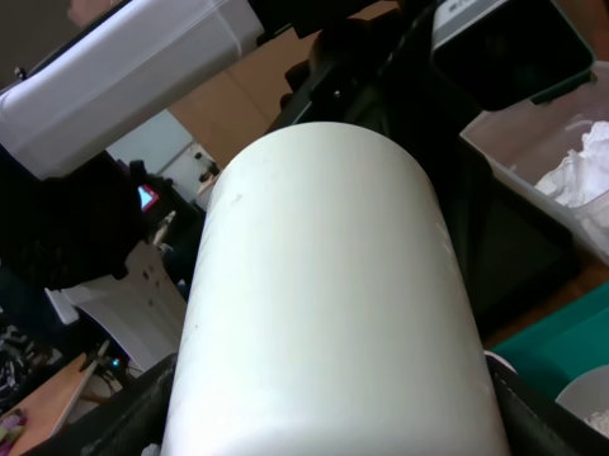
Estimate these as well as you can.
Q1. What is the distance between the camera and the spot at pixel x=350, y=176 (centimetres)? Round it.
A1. 9 cm

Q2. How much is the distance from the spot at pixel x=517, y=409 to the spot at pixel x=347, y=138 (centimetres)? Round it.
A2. 6 cm

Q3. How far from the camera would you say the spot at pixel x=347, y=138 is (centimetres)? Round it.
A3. 9 cm

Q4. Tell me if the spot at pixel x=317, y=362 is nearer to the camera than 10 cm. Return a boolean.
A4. true

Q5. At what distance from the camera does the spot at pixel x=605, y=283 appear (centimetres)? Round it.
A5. 38 cm

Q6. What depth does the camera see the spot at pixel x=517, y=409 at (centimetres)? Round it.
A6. 7 cm

